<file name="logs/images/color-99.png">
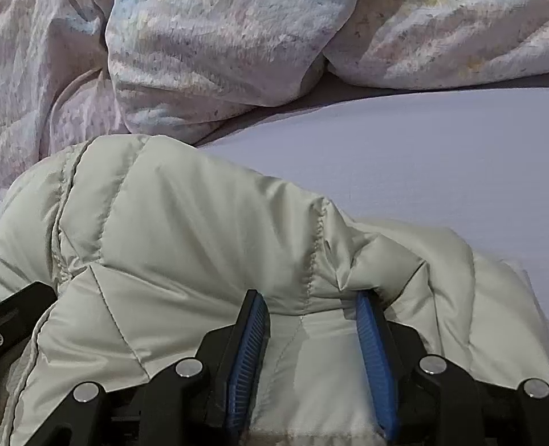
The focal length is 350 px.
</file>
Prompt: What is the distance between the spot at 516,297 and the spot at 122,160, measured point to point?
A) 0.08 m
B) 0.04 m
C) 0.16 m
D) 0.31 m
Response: C)

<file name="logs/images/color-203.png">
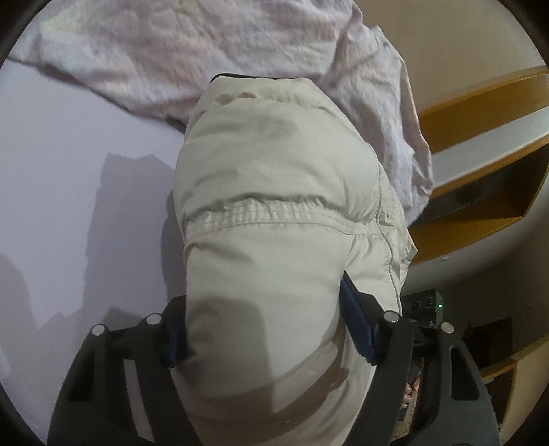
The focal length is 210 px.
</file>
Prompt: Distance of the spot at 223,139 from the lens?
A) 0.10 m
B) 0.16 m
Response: A)

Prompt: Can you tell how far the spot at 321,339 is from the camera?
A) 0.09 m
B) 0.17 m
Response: A)

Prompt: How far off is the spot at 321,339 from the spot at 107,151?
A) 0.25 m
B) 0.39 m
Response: A)

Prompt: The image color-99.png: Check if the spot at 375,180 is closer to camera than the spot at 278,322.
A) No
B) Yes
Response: A)

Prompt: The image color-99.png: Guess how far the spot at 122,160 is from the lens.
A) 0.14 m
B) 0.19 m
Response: A)

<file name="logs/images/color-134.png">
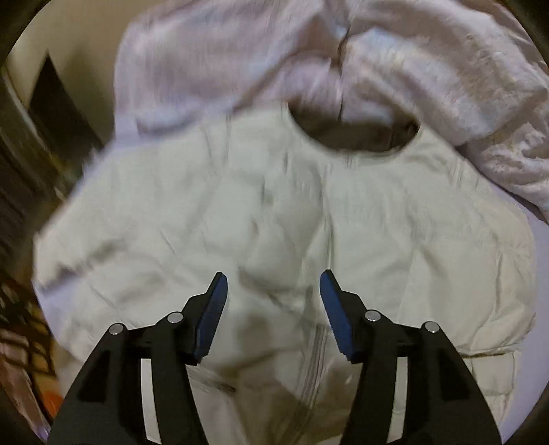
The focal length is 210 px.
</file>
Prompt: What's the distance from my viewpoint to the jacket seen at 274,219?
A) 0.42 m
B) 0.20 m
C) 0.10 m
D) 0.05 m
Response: B)

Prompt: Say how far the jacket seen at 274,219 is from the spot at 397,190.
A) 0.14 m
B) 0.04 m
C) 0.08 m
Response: A)

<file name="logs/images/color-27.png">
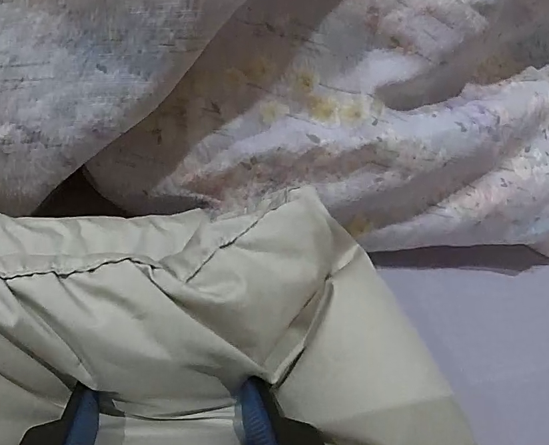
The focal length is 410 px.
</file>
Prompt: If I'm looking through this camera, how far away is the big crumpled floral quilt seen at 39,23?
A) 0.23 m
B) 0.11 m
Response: B)

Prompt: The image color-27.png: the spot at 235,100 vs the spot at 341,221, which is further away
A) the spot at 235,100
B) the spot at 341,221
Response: B)

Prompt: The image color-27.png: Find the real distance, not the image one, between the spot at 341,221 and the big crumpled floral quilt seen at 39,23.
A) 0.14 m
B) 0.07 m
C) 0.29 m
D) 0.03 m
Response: A)

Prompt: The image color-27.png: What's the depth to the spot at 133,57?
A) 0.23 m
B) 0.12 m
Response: B)

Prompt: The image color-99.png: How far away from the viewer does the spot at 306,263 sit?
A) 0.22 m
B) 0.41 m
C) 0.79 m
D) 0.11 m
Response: D)

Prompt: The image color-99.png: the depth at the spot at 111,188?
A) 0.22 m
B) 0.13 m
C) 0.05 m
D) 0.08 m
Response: B)

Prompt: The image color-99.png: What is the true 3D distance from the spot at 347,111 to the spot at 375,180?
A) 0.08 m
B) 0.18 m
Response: A)

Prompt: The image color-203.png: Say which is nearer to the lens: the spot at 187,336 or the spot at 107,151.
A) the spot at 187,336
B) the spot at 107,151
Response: A)

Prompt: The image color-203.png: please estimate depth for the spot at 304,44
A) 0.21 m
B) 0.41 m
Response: A)

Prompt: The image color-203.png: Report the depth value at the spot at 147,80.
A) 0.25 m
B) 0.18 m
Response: B)

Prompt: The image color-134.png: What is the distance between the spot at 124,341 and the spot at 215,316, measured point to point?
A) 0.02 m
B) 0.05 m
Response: B)

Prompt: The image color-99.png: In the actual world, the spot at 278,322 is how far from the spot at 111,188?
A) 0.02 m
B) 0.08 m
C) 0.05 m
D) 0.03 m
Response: B)

